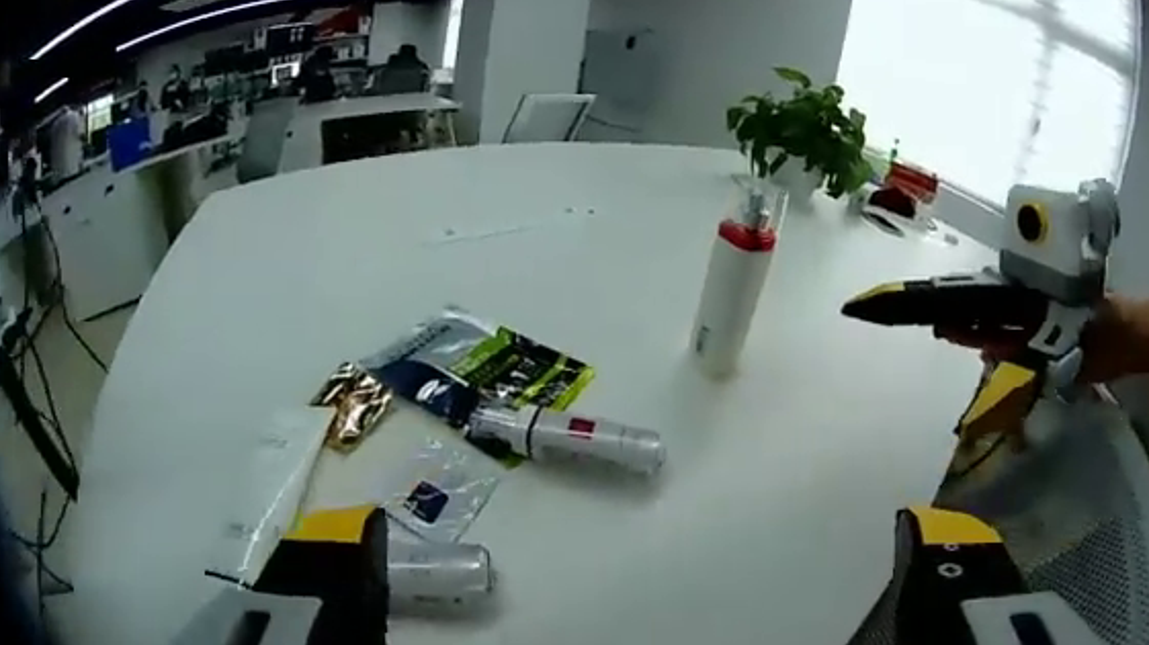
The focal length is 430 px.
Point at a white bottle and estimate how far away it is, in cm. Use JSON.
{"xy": [746, 234], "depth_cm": 31.3}
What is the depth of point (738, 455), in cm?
30.0
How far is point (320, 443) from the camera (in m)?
0.225
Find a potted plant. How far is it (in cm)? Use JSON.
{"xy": [801, 142], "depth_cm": 89.8}
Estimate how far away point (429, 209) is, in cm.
60.1
